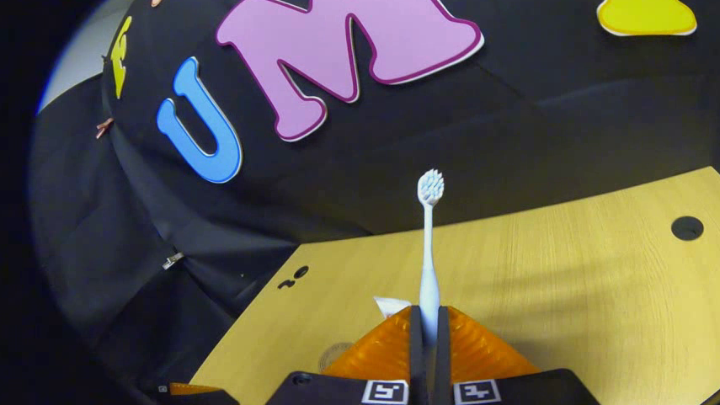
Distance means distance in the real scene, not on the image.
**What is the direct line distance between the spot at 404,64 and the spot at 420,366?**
Roughly 13.1 inches.

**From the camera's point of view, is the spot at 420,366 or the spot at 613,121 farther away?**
The spot at 613,121.

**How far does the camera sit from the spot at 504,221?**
Roughly 17.0 inches.

